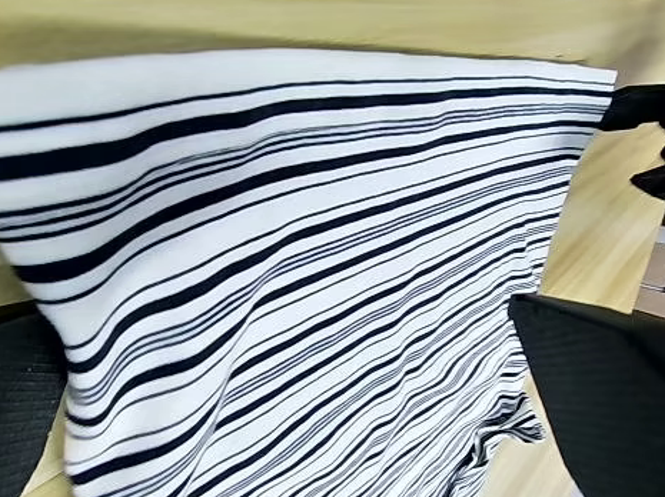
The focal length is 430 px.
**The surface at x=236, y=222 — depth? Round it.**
Around 11 centimetres

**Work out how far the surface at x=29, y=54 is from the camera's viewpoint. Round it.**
Around 8 centimetres

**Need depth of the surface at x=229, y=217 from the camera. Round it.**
Around 11 centimetres

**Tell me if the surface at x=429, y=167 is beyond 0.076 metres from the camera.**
Yes

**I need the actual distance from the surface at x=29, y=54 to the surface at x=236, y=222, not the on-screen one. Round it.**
Around 5 centimetres

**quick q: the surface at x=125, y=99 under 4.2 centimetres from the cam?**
No

